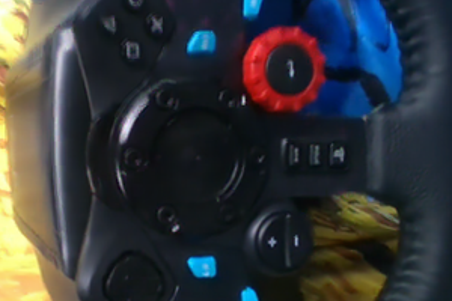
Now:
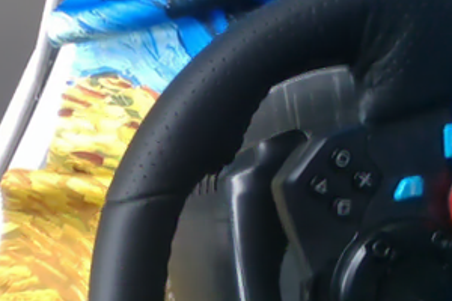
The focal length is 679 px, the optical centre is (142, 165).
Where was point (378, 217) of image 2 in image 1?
[169, 68]
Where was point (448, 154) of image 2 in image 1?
[246, 12]
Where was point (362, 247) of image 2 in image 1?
[146, 94]
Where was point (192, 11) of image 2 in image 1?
out of view
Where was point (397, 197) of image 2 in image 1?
[189, 50]
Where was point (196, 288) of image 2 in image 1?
[27, 157]
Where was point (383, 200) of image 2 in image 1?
[175, 51]
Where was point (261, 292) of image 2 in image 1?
[71, 152]
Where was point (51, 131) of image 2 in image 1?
out of view
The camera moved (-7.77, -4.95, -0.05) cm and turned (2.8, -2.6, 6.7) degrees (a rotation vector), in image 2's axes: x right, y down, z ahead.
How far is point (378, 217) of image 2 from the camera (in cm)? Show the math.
Match in image 1: (169, 68)
Lens distortion: small
With the camera's turn undone = (169, 68) rotated by (-2.8, 2.6, -6.7) degrees = (190, 97)
Shift in x = 190 - 378 = -188 px
Pixels from centre = 190 - 142 = 48 px
Depth = (focal length * move right - pixels from centre * move ahead) / shift = (679 * (-7.77) - 48 * (-0.05)) / (-188) = (-5275.83 - (-2.4)) / (-188) = -5273.43 / (-188) = 28.1 cm
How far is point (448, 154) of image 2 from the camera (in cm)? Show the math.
Match in image 1: (246, 12)
Lens distortion: small
With the camera's turn undone = (246, 12) rotated by (-2.8, 2.6, -6.7) degrees = (260, 33)
Shift in x = 260 - 448 = -188 px
Pixels from centre = 260 - 142 = 118 px
Depth = (focal length * move right - pixels from centre * move ahead) / shift = (679 * (-7.77) - 118 * (-0.05)) / (-188) = (-5275.83 - (-5.9)) / (-188) = -5269.93 / (-188) = 28.0 cm
